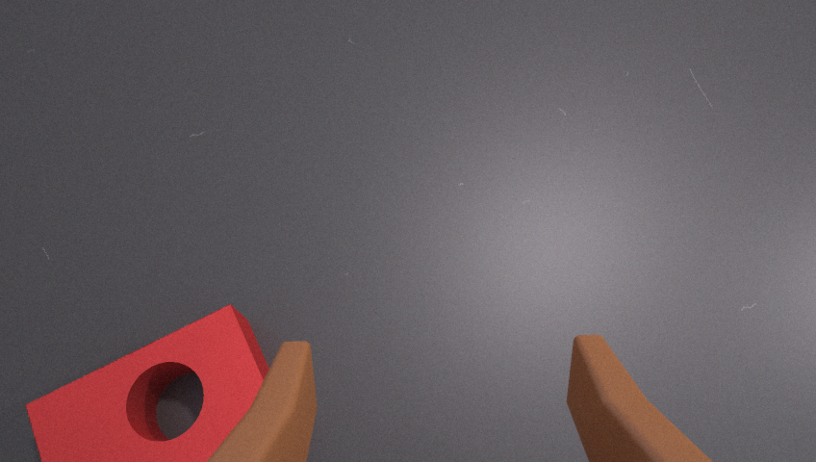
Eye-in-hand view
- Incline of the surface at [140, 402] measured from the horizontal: 90°
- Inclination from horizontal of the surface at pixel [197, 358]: 0°
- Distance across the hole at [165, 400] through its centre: 2.4cm
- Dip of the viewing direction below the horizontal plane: 68°
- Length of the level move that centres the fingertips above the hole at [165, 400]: 8.4cm
